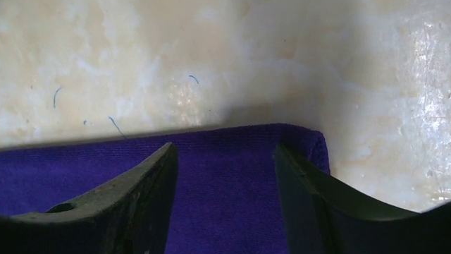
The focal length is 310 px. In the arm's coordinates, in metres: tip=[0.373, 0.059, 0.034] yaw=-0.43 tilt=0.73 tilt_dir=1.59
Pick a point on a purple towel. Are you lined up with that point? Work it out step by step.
Purple towel: at (226, 238)
Going straight down, the gripper lands at: (240, 138)
Gap right in the picture ~ -0.008 m
Gap up in the picture ~ -0.065 m
Picture right, in the arm's axes = (cos(yaw), sin(yaw)) = (cos(-0.43), sin(-0.43)) = (0.909, -0.417)
Picture up, in the arm's axes = (-sin(yaw), cos(yaw)) = (0.417, 0.909)
Move = gap right * picture right + gap up * picture up = -0.008 * (0.909, -0.417) + (-0.065) * (0.417, 0.909) = (-0.034, -0.056) m
Target = tip + move = (0.373, 0.059) + (-0.034, -0.056) = (0.339, 0.003) m
Distance to move = sqrt((-0.034)**2 + (-0.056)**2) = 0.066 m
Lined up (within 0.02 m)? 0.066 >= 0.02, so no
